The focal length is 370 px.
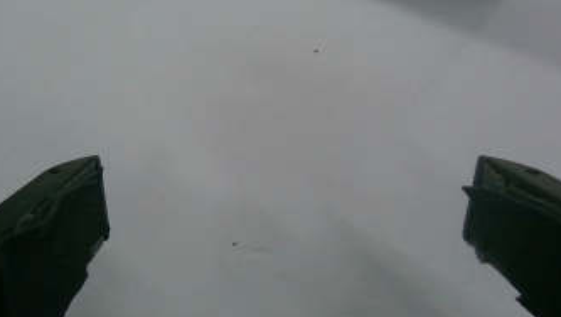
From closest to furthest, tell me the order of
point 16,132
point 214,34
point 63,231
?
1. point 63,231
2. point 16,132
3. point 214,34

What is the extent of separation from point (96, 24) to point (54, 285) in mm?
159

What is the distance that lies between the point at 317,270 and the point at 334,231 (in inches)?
0.59

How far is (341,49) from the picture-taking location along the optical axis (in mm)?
175

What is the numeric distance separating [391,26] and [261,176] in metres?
0.103

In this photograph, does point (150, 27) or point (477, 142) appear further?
point (150, 27)

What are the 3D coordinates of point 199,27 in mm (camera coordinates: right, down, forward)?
(-41, -66, 181)

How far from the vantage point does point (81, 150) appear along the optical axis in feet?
0.480

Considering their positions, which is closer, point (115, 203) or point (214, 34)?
point (115, 203)

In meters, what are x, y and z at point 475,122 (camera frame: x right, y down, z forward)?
(0.080, -0.015, 0.157)

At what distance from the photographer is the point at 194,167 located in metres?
0.143

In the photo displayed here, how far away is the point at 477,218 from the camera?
0.087 m

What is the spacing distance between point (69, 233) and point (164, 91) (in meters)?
0.101

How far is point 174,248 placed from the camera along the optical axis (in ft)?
0.421

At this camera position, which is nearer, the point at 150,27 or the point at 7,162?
the point at 7,162

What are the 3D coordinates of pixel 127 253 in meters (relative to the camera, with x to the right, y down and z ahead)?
(-0.055, 0.034, 0.127)

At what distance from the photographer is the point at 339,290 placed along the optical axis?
0.405ft

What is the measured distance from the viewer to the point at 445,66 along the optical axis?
0.171m

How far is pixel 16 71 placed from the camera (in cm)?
16.6

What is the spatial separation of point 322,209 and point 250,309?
4.3 cm

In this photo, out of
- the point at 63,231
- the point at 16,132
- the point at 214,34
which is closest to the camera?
the point at 63,231

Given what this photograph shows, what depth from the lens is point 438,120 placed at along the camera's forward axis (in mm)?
157

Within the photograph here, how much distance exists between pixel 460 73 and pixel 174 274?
148 millimetres
